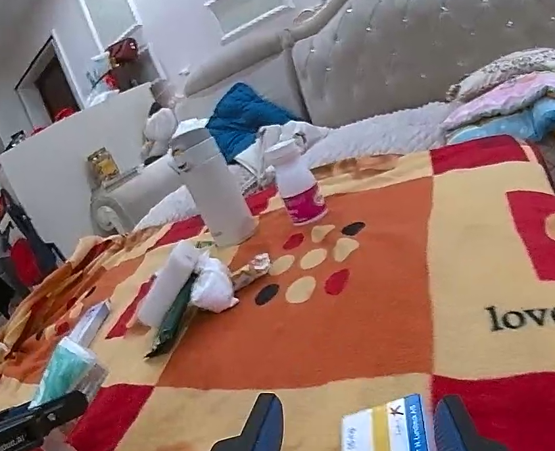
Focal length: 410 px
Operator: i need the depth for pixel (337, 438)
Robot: That's 199 mm.
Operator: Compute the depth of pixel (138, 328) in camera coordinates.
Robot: Somewhere near 478 mm.
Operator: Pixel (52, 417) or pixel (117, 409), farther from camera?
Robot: Probably pixel (117, 409).
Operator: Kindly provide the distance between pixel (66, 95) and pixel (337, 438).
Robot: I get 3736 mm.
